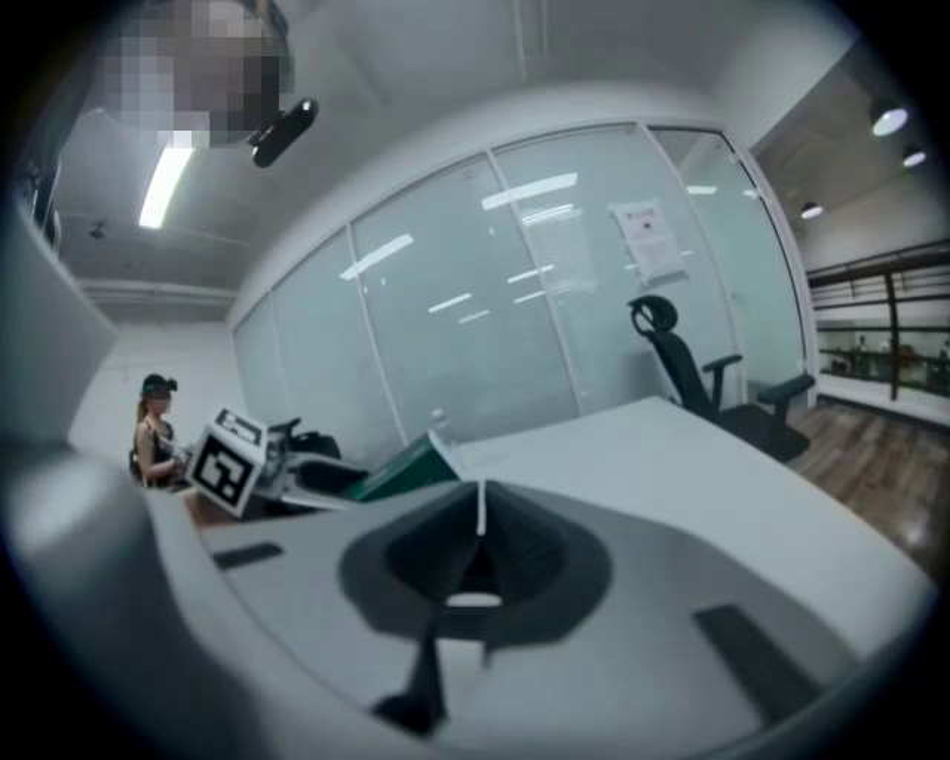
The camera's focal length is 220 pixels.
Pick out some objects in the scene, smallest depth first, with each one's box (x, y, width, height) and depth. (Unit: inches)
green box: [341, 433, 119, 69], 8.9 in
clear plastic bottle: [432, 408, 24, 40], 27.5 in
white paper sign: [610, 199, 77, 85], 36.8 in

